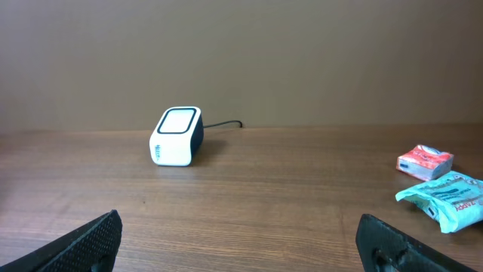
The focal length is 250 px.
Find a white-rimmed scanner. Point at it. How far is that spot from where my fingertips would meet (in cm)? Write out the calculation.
Where the fingertips would meet: pixel (238, 225), depth ~ 9.5 cm
White-rimmed scanner: pixel (176, 137), depth ~ 48.0 cm
Forward = object depth - fingertip depth = 48.0 - 9.5 = 38.5 cm
Right of the fingertips ~ -12.2 cm
Down from the fingertips ~ -3.1 cm
Straight-line distance = sqrt(forward**2 + right**2 + down**2) = sqrt(38.5**2 + (-12.2)**2 + (-3.1)**2) = 40.5 cm
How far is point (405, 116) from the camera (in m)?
0.56
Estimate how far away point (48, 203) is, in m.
0.43
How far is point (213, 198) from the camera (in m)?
0.40
